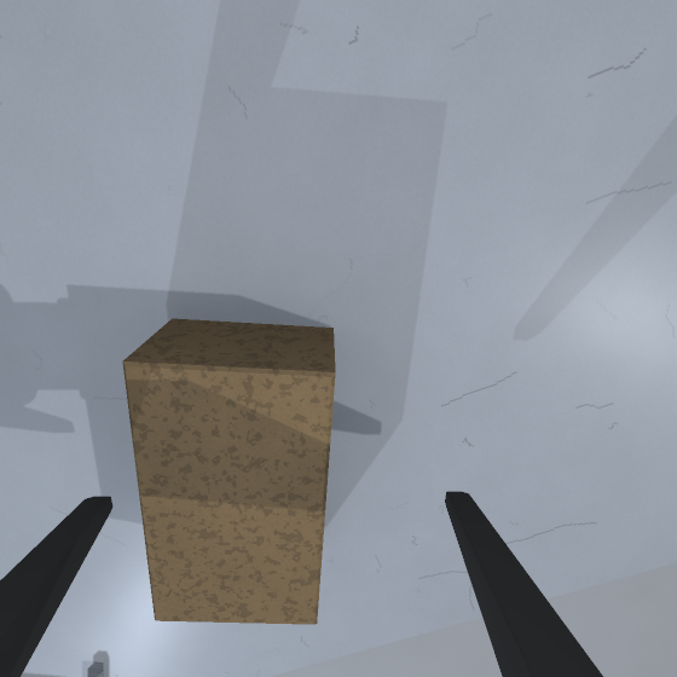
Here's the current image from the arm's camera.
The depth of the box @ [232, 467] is 9.6 cm.
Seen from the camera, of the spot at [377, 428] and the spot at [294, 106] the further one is the spot at [377, 428].
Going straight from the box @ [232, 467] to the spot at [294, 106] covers 8.6 cm.
